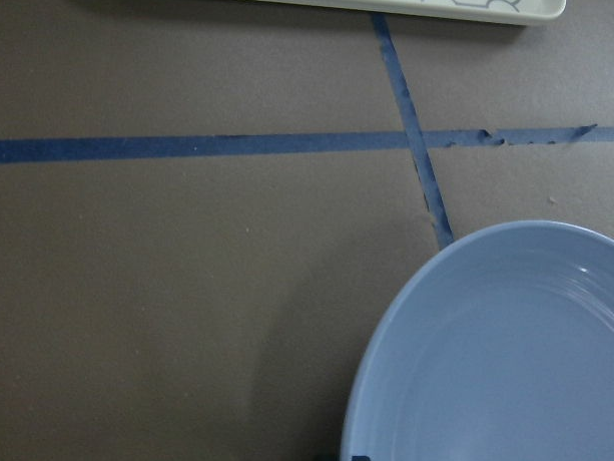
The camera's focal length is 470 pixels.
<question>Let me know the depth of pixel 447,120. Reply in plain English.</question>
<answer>I'd estimate 25.2 centimeters.</answer>
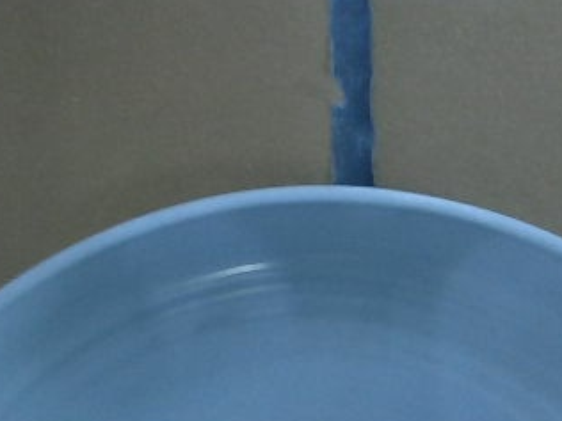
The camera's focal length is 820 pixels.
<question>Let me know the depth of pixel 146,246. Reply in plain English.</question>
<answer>I'd estimate 15.0 centimeters.</answer>
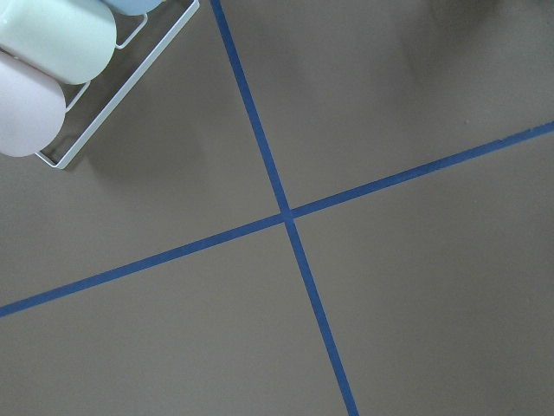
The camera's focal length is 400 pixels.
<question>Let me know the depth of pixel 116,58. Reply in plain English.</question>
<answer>I'd estimate 41.4 centimeters.</answer>
